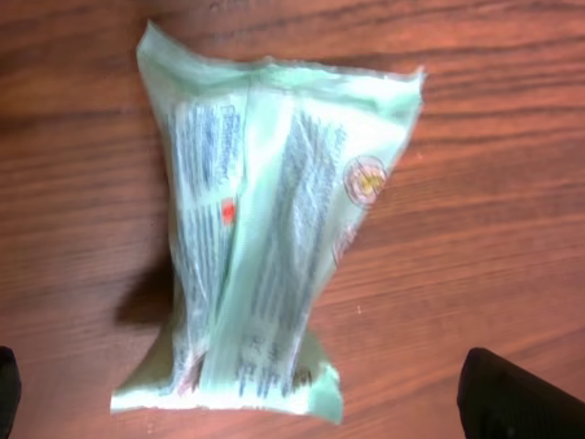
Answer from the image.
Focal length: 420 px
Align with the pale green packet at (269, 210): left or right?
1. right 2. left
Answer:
1
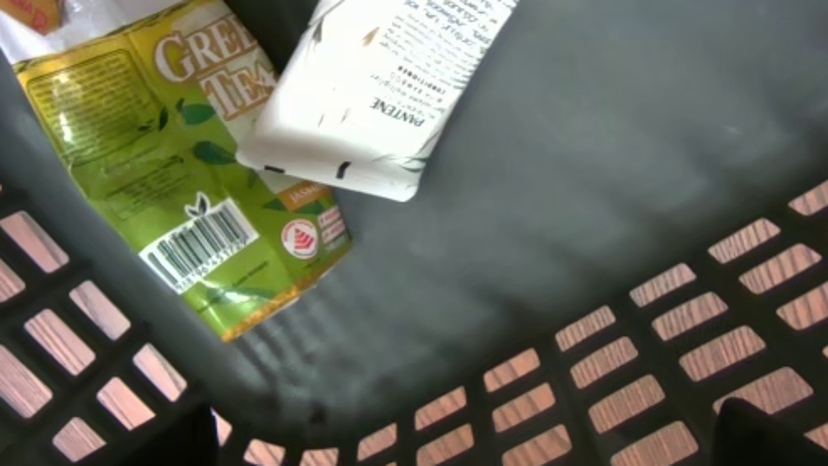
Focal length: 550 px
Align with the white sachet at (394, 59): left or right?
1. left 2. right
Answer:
1
